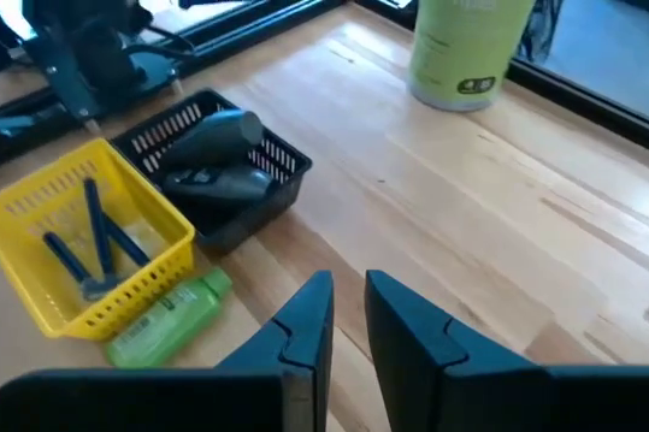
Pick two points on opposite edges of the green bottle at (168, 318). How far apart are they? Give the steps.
True span ≈ 3.7 cm
Edges: (155, 303), (188, 341)
Apparent span = sqrt((188 - 155)^2 + (341 - 303)^2) = 50 px
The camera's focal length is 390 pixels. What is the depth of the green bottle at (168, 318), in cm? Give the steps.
Depth = focal length * true span / apparent span = 390 * 3.7 / 50 = 28.9 cm
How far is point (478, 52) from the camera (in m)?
0.38
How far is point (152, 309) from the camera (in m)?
0.28
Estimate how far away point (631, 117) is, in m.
0.40
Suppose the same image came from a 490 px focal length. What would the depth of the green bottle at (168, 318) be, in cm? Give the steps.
Depth = focal length * true span / apparent span = 490 * 3.7 / 50 = 36.3 cm
